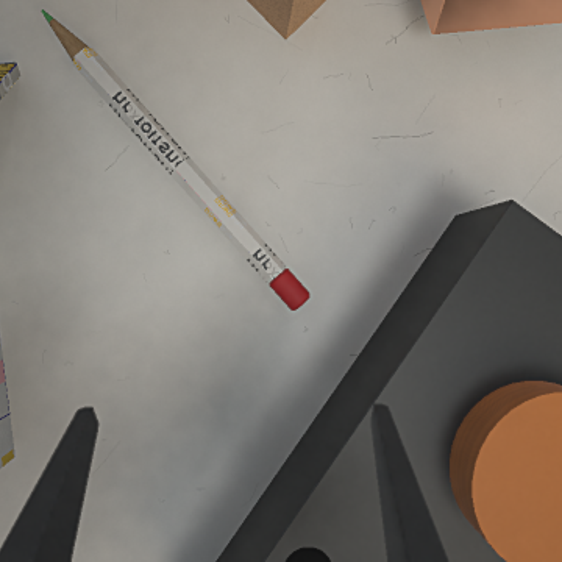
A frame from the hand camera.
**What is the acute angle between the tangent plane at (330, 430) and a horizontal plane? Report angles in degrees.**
90

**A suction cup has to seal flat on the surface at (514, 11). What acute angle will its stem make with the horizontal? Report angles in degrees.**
25

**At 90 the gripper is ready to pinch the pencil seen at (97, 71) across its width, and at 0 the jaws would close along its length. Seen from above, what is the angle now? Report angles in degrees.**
49

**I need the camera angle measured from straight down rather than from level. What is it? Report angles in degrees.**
4

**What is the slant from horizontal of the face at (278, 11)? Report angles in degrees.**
90

